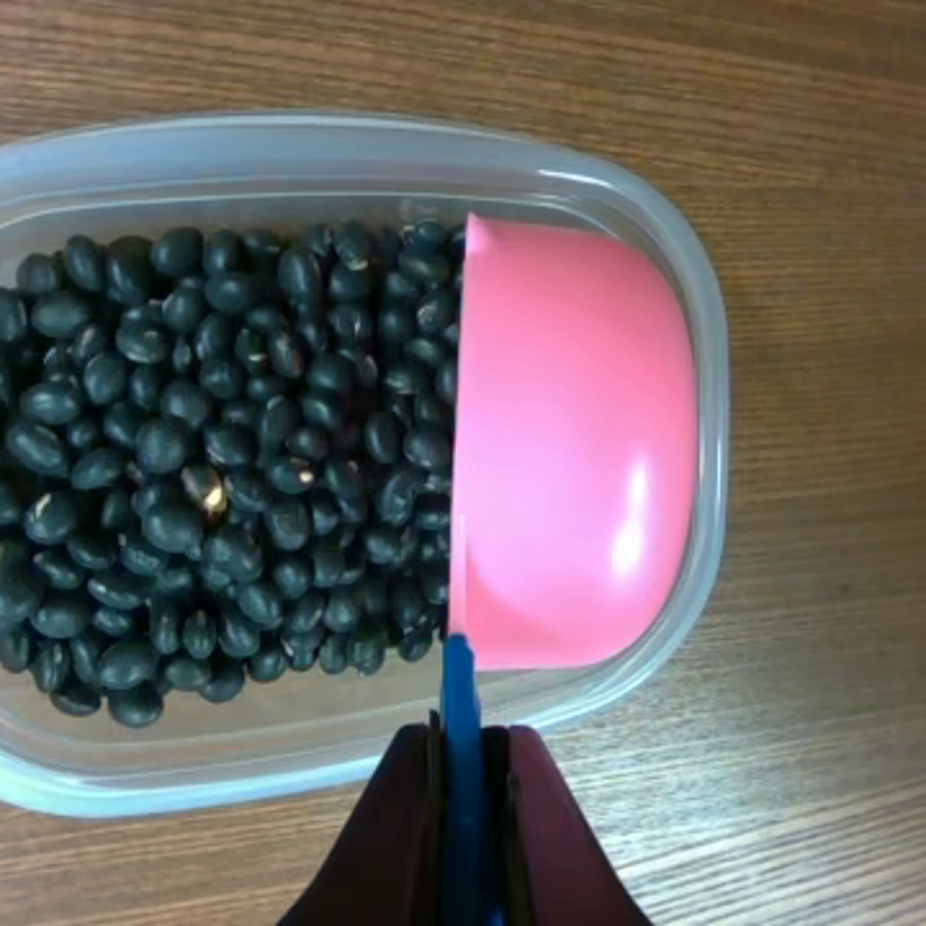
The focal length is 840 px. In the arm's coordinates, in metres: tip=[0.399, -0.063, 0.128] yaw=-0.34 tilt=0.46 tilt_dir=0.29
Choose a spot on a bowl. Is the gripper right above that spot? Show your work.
Bowl: at (258, 168)
Spot straight below the gripper: (328, 577)
Gap right in the picture ≈ -0.013 m
Gap up in the picture ≈ 0.075 m
Picture right, in the arm's axes = (cos(yaw), sin(yaw)) = (cos(-0.34), sin(-0.34)) = (0.943, -0.333)
Picture up, in the arm's axes = (-sin(yaw), cos(yaw)) = (0.333, 0.943)
Move = gap right × picture right + gap up × picture up = -0.013 × (0.943, -0.333) + 0.075 × (0.333, 0.943) = (0.013, 0.075) m
Goal = tip + move = (0.399, -0.063) + (0.013, 0.075) = (0.412, 0.012) m
Distance to move = √(0.013² + 0.075²) = 0.076 m
Lined up (within 0.02 m)? 0.076 ≥ 0.02, so no
